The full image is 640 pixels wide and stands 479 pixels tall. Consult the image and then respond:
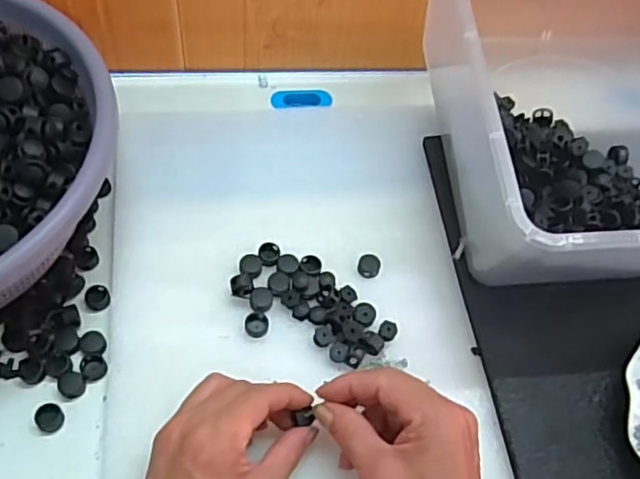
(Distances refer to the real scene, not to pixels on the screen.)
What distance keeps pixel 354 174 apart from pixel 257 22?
0.538ft

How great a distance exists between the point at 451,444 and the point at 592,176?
274mm

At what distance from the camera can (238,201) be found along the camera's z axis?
0.50 metres

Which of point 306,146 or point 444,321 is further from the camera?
point 306,146

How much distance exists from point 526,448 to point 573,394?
5.6 centimetres

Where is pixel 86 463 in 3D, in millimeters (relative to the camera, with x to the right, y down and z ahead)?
(-151, 145, 403)

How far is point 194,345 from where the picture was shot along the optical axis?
438mm

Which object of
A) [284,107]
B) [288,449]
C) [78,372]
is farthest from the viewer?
[284,107]

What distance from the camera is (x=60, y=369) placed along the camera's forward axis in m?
0.43

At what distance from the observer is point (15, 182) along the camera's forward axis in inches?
14.93

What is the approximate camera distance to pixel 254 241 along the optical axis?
48.5cm

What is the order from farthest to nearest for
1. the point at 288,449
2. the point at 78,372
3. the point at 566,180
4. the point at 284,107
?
the point at 284,107, the point at 566,180, the point at 78,372, the point at 288,449

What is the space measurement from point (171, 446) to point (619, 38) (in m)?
0.56

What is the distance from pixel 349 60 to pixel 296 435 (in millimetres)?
366

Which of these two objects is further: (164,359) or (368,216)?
(368,216)

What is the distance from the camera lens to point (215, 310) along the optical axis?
0.45 m

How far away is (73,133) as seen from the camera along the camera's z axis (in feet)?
1.39

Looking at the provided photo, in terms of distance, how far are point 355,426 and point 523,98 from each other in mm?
353

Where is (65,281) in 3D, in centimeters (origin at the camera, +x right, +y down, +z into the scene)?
(-18.8, 3.1, 46.1)

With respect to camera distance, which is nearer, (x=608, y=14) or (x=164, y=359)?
(x=164, y=359)

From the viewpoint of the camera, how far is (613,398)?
0.44 metres

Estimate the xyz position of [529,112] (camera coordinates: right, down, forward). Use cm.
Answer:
(18.2, -11.0, 54.3)

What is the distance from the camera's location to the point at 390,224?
0.51 m
